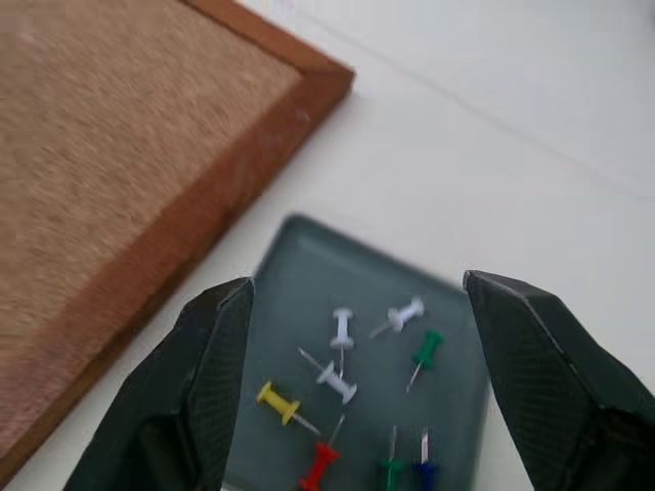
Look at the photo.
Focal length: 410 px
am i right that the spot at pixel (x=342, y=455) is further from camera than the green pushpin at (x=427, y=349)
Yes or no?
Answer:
no
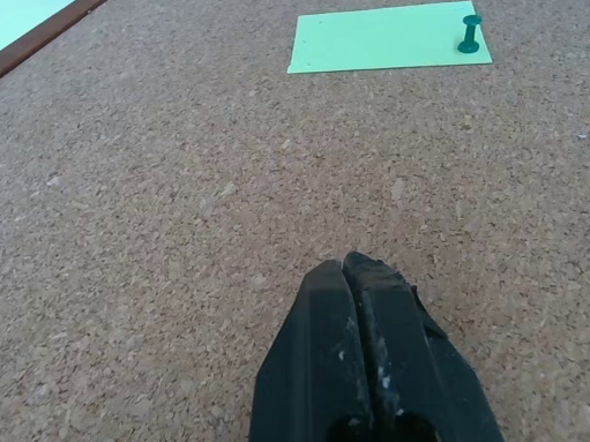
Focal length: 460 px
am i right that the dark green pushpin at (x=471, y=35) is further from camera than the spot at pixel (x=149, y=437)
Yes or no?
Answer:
yes
